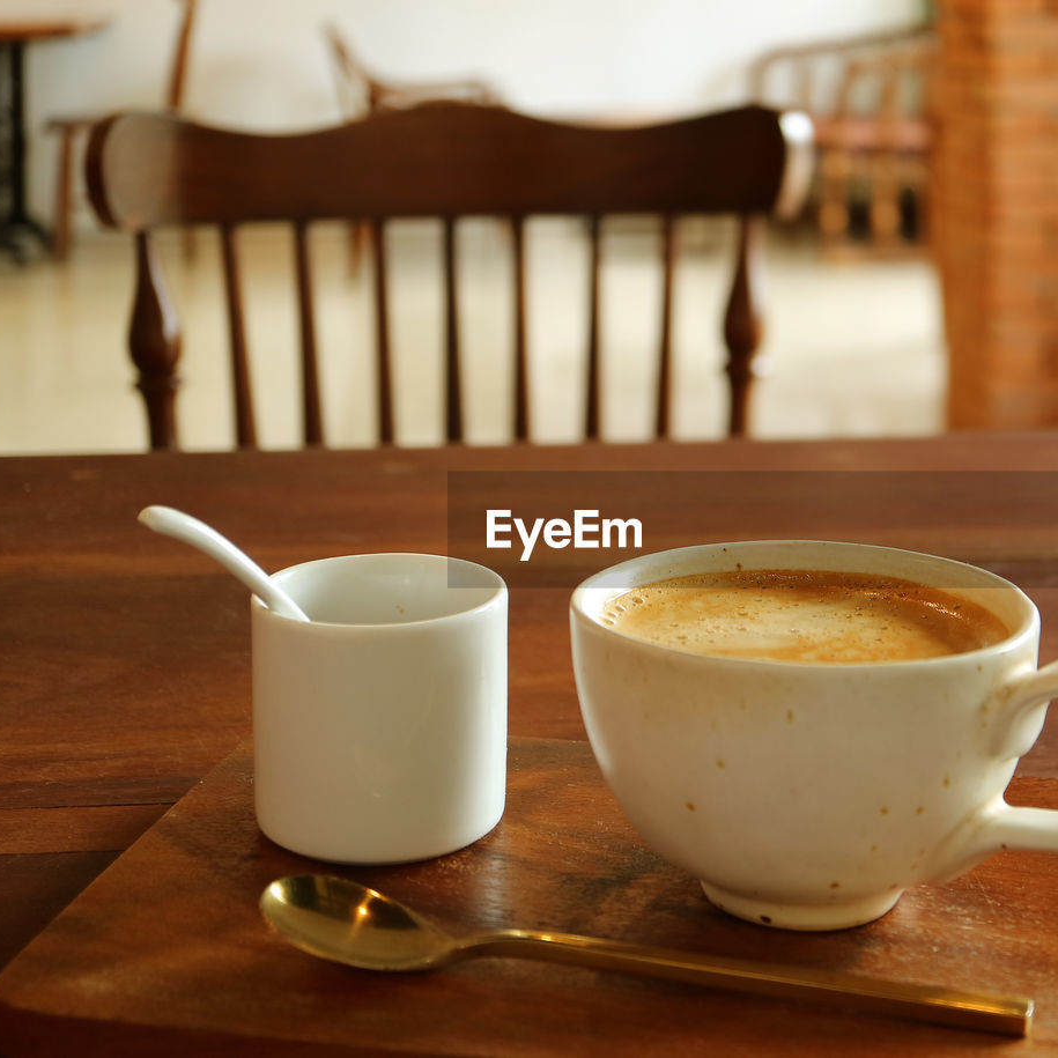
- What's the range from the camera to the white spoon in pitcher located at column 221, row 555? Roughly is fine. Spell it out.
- Five hundred forty millimetres
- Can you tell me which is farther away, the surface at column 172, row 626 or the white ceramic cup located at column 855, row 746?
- The surface at column 172, row 626
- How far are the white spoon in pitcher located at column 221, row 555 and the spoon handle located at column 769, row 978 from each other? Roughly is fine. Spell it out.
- One hundred fifty-nine millimetres
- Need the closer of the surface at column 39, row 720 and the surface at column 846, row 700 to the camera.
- The surface at column 846, row 700
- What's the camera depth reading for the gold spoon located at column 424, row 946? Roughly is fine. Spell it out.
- Five hundred nine millimetres
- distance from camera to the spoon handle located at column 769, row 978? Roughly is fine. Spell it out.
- Four hundred ninety-six millimetres
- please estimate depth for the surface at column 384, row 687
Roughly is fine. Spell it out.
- Five hundred forty-six millimetres
